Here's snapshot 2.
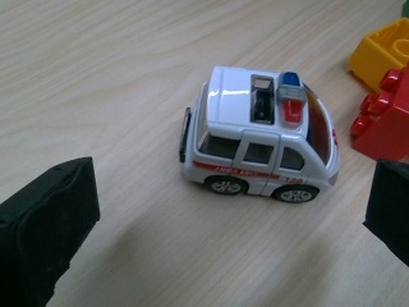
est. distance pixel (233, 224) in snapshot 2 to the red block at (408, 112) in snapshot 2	79 millimeters
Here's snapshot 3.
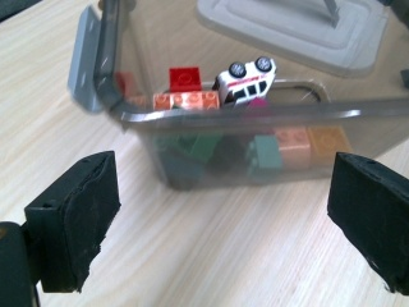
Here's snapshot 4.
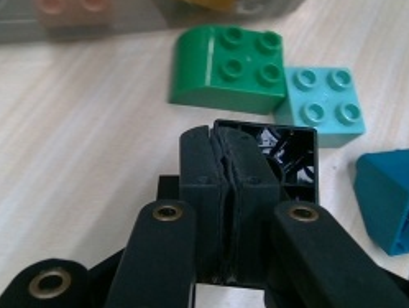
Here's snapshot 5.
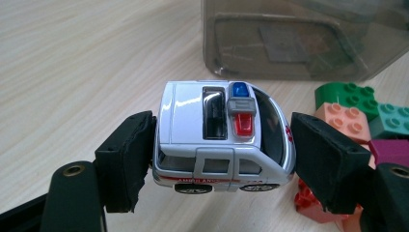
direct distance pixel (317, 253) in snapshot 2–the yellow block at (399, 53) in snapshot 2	105 millimeters
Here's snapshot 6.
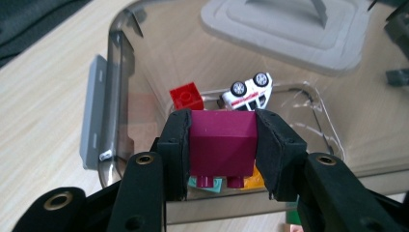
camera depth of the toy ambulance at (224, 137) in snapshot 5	80 millimeters
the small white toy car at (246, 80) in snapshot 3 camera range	267 millimeters
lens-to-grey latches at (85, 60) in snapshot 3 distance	178 millimeters
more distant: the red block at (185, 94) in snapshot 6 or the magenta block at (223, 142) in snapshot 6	the red block
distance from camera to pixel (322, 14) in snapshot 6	315 millimeters
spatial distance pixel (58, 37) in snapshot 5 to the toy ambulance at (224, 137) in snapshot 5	269 millimeters
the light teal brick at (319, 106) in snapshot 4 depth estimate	150 millimeters
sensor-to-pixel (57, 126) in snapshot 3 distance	282 millimeters
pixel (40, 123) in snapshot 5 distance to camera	185 millimeters
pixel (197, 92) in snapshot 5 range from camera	89 millimeters
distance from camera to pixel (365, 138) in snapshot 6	247 millimeters
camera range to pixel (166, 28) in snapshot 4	169 millimeters
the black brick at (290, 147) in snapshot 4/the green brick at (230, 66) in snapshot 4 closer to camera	the black brick
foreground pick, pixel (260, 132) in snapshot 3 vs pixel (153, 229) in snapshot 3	pixel (260, 132) in snapshot 3
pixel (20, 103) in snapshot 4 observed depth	149 millimeters
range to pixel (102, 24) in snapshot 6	338 millimeters
